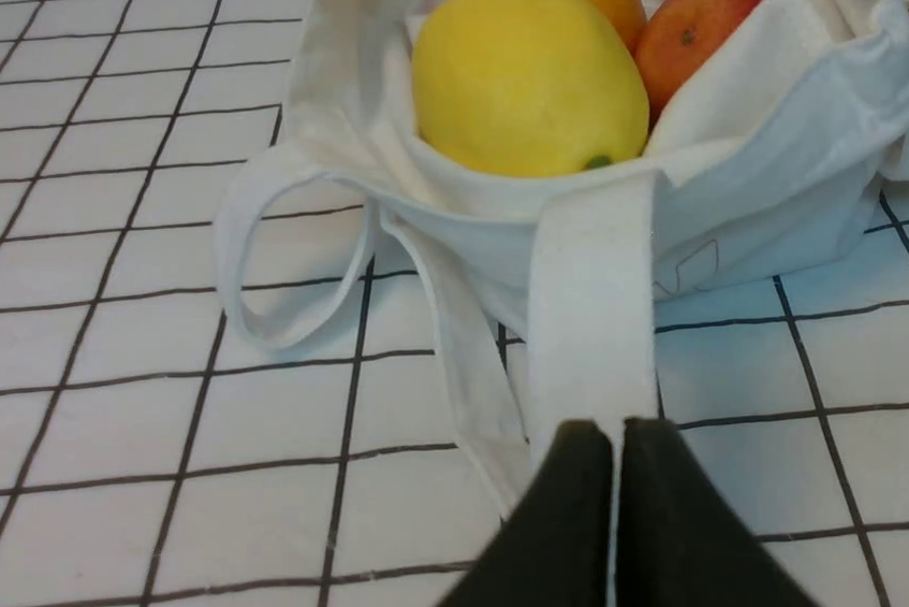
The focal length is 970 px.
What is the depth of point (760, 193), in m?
0.266
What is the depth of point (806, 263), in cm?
32.9
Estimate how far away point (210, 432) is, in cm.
29.2
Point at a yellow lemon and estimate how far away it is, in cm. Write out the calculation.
Pixel: (530, 95)
Edge pixels: (412, 76), (639, 76)
Span in the image = 639 − 412 = 227 px
Physical span ≈ 6.4 cm
Distance = focal length × physical span / span in the image = 970 × 6.4 / 227 = 27.3 cm
